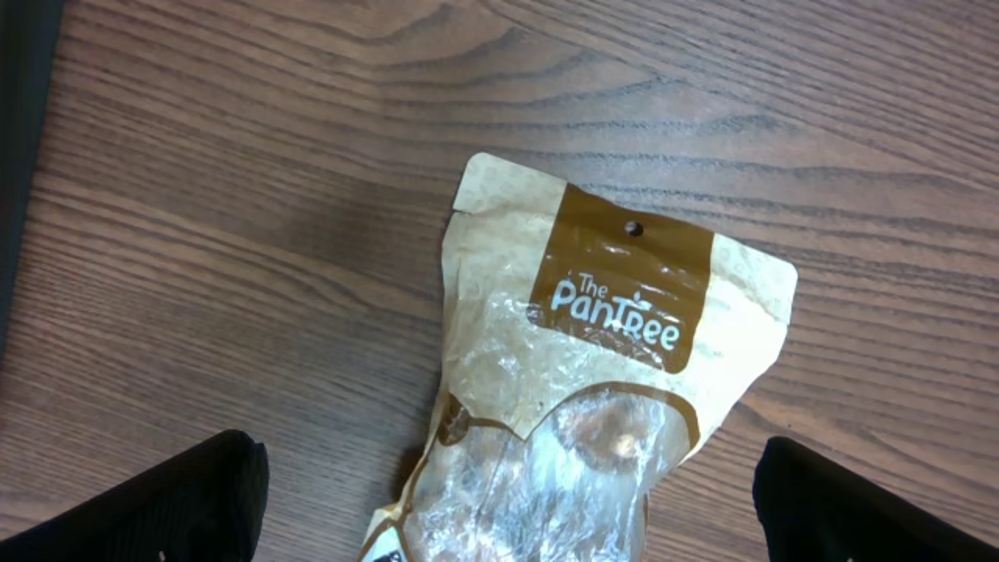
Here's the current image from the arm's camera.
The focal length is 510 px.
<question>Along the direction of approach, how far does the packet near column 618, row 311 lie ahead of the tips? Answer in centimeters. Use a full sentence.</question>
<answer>The axial distance from the jaws to the packet near column 618, row 311 is 10.9 centimeters.</answer>
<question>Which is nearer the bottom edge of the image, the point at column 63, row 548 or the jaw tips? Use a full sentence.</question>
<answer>The point at column 63, row 548 is nearer the bottom of the image than the jaw tips.</answer>
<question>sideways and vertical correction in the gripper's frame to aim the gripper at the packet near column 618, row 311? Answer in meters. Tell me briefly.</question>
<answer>Move the gripper 0.048 meters right and 0.029 meters down.</answer>
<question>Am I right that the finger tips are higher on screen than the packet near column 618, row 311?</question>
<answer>No.</answer>
